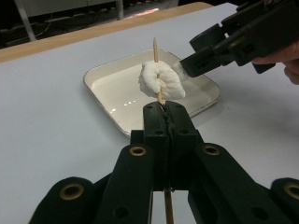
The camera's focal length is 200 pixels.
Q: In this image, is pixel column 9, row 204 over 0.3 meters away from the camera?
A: nope
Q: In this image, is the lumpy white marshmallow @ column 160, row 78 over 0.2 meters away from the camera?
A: nope
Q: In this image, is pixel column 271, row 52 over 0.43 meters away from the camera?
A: nope
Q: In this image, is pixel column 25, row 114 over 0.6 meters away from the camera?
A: nope
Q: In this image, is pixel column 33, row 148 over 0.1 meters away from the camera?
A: yep
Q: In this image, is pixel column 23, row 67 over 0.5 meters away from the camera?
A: nope
